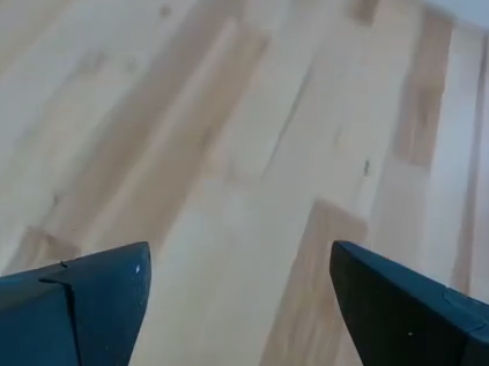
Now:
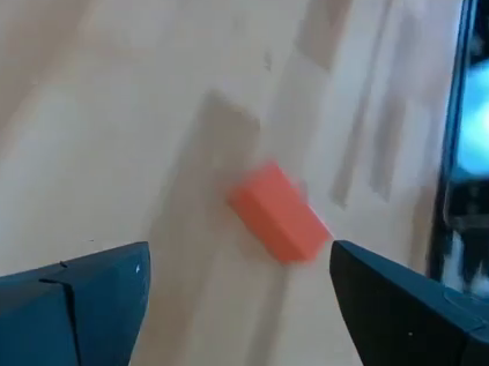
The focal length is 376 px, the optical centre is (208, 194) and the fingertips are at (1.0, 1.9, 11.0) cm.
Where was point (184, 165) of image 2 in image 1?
[300, 266]
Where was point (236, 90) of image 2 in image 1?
[339, 196]
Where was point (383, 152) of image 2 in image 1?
out of view
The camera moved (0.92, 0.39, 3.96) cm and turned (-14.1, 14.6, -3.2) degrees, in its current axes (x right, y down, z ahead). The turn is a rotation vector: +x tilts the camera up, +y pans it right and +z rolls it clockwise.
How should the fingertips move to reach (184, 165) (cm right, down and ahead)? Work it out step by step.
In image 1: (300, 266)
Lens distortion: small
Without the rotation = (300, 266) rotated by (14.1, -14.6, 3.2) degrees = (200, 174)
Shift in x = 200 - 184 = 16 px
Pixels from centre = 200 - 208 = -8 px
Depth = (focal length * move right - pixels from centre * move ahead) / shift = (376 * 0.92 - (-8) * 3.96) / 16 = (345.92 - (-31.68)) / 16 = 377.6 / 16 = 23.6 cm
Right of the camera = (x - centre x) * depth / focal length = (184 - 208) * 23.6 / 376 = -1.5 cm
Down from the camera = (y - centre y) * depth / focal length = (165 - 194) * 23.6 / 376 = -1.8 cm
Offset = (right, down, depth) - fingertips = (-1.5, -1.8, 23.6) - (1.0, 1.9, 11.0) = (-2.5, -3.7, 12.6) cm
If I closed now, would that point be between the fingertips? no
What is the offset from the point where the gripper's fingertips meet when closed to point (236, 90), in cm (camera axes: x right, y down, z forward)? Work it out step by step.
In image 1: (339, 196)
Lens distortion: small
Without the rotation = (339, 196) rotated by (14.1, -14.6, 3.2) degrees = (242, 108)
Shift in y = 108 - 90 = 18 px
Pixels from centre = 108 - 194 = -86 px
Depth = (focal length * move down - pixels from centre * move ahead) / shift = (376 * 0.39 - (-86) * 3.96) / 18 = (146.64 - (-340.56)) / 18 = 487.2 / 18 = 27.1 cm
Right of the camera = (x - centre x) * depth / focal length = (236 - 208) * 27.1 / 376 = 2.0 cm
Down from the camera = (y - centre y) * depth / focal length = (90 - 194) * 27.1 / 376 = -7.5 cm
Offset = (right, down, depth) - fingertips = (2.0, -7.5, 27.1) - (1.0, 1.9, 11.0) = (1.0, -9.4, 16.1) cm
If I closed now, would that point be between the fingertips? no
